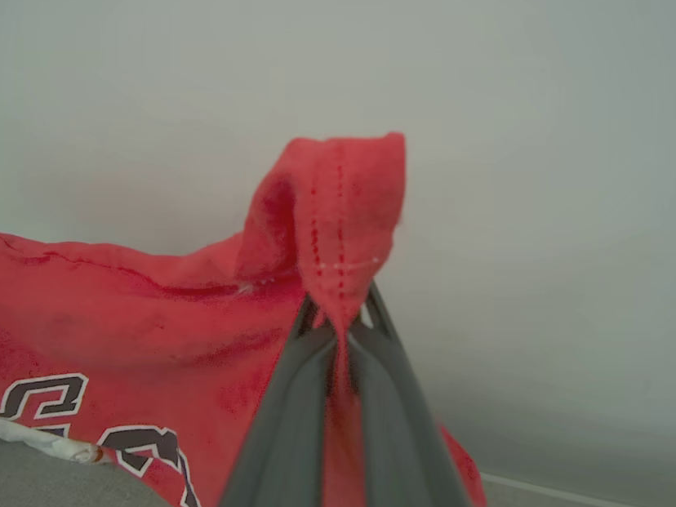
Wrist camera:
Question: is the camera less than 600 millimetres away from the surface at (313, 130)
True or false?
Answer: True.

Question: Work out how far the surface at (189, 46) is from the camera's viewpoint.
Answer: 239 millimetres.

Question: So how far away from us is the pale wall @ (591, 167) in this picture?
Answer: 233 millimetres.

